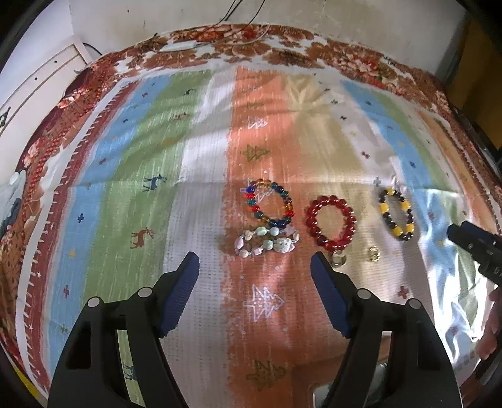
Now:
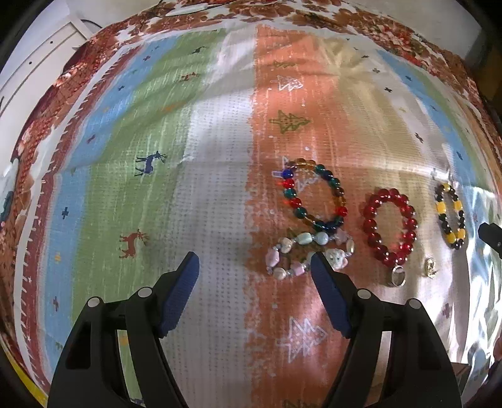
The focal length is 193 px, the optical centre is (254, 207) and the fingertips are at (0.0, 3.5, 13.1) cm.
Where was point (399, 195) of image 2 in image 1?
[337, 200]
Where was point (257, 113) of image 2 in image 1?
[231, 147]
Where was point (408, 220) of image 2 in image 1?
[347, 217]
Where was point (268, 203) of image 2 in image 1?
[236, 209]
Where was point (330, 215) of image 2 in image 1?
[281, 216]
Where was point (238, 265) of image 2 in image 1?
[216, 249]
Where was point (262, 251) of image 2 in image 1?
[232, 240]
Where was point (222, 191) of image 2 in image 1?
[205, 202]
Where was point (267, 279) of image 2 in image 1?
[236, 258]
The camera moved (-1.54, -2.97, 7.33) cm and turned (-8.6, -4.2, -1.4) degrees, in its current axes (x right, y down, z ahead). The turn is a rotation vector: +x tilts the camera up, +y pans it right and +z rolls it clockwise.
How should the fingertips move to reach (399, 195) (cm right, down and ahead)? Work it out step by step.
Same point in image 1: (337, 200)
Lens distortion: too large to triangulate
Depth by eye ≈ 15.1 cm
Right of the camera ≈ 14.3 cm
Down from the camera ≈ -1.1 cm
Offset = (right, down, depth) − fingertips = (14.3, -1.1, 15.1) − (0.0, 3.5, 13.1) = (14.3, -4.6, 2.0) cm
Is that point where the fingertips would close? no
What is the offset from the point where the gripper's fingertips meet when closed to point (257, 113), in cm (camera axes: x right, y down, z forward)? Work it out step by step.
Same point in image 1: (231, 147)
Lens distortion: too large to triangulate
Depth by eye ≈ 19.2 cm
Right of the camera ≈ 0.3 cm
Down from the camera ≈ -10.1 cm
Offset = (right, down, depth) − fingertips = (0.3, -10.1, 19.2) − (0.0, 3.5, 13.1) = (0.3, -13.6, 6.1) cm
Is that point where the fingertips would close? no
